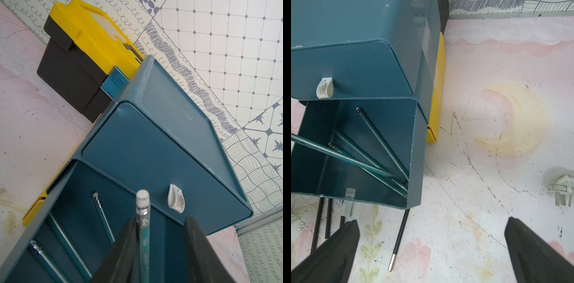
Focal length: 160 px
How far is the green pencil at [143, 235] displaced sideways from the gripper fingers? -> Roughly 0.4 inches to the left for the green pencil at [143, 235].
